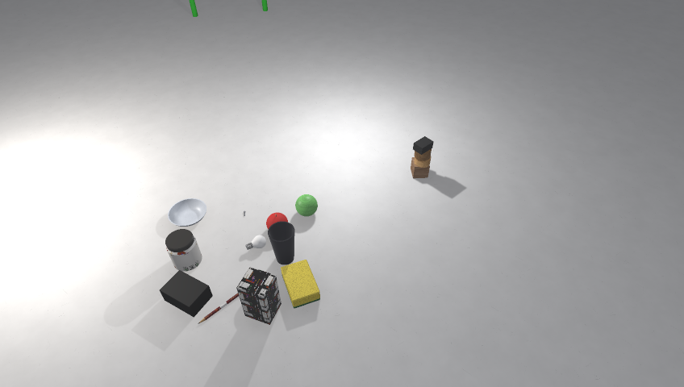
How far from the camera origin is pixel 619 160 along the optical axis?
1.492m

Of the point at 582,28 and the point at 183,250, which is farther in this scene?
the point at 582,28

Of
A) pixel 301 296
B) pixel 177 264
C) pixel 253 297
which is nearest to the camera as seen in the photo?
pixel 253 297

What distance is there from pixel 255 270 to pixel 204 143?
0.717m

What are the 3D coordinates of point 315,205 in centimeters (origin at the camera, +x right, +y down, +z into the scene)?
(-7.7, 3.4, 128.2)

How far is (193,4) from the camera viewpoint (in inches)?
91.28

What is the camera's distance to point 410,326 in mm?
1054

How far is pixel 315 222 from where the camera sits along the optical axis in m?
1.296

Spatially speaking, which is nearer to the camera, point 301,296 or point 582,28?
point 301,296

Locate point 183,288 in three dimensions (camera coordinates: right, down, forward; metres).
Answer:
(-0.393, 0.235, 1.077)

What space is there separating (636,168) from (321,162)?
1063mm

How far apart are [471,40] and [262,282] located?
171.1 centimetres

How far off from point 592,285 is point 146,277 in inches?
46.23

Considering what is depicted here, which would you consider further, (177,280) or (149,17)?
(149,17)

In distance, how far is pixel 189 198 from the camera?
1330 millimetres

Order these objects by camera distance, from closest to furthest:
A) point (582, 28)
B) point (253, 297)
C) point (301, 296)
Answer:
point (253, 297), point (301, 296), point (582, 28)

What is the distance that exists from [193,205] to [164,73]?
88.8cm

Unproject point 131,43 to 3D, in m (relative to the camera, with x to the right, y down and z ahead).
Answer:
(-1.037, -0.735, 2.136)

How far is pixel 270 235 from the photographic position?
113.7cm

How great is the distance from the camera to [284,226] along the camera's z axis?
1.157m

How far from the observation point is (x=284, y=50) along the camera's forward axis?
2082 mm

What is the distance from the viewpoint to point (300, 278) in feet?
3.640

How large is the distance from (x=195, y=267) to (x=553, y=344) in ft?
3.008
